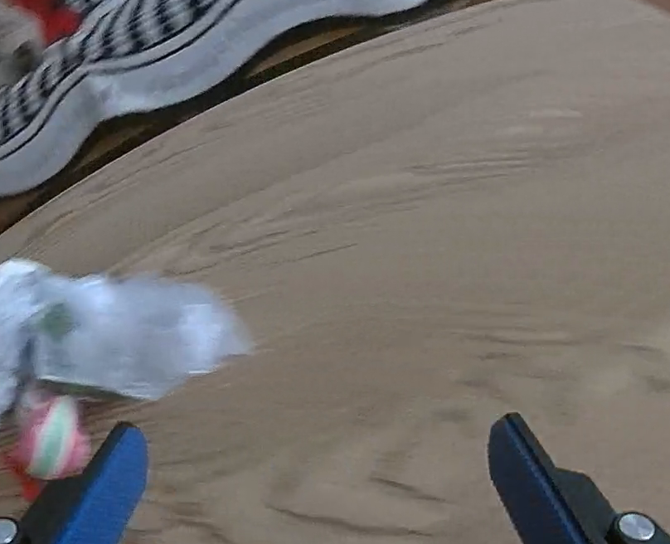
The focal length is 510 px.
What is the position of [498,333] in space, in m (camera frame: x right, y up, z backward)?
(0.075, -0.028, -0.224)

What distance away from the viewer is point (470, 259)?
0.840 ft

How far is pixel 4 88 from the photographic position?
96.2 centimetres

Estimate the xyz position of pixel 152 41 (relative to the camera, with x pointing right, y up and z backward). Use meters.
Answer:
(-0.333, 0.432, -0.831)

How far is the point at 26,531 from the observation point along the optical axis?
6.8cm

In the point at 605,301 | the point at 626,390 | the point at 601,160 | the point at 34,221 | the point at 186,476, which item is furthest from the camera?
the point at 34,221

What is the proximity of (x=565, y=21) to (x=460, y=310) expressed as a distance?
29.7 cm

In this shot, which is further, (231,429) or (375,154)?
(375,154)

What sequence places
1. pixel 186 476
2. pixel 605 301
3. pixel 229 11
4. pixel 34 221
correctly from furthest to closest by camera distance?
pixel 229 11, pixel 34 221, pixel 186 476, pixel 605 301

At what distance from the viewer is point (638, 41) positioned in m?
0.317

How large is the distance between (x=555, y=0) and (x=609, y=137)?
0.211 metres

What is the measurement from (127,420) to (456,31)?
15.90 inches

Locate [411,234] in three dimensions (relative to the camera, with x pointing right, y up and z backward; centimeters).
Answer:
(4.3, 2.1, -28.2)

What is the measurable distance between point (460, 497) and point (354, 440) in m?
0.056

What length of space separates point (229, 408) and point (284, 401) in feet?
0.104

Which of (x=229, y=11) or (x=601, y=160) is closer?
(x=601, y=160)

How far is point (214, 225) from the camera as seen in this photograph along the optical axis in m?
0.357

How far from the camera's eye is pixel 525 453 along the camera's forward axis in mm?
93

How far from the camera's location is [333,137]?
368 millimetres

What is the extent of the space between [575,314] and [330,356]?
4.77 inches

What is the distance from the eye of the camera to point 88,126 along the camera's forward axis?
90.7cm

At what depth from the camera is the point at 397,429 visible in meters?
0.214

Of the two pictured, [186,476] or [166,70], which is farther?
[166,70]
